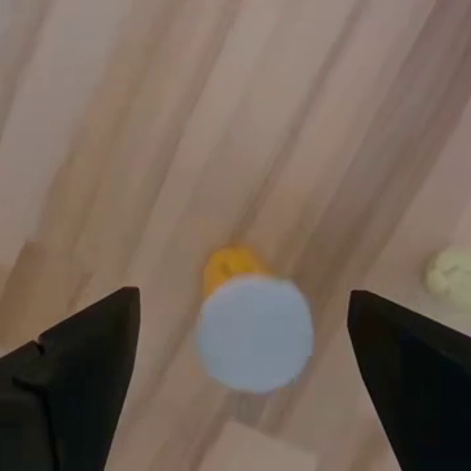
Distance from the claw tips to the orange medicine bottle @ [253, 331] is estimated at 0.017 meters.
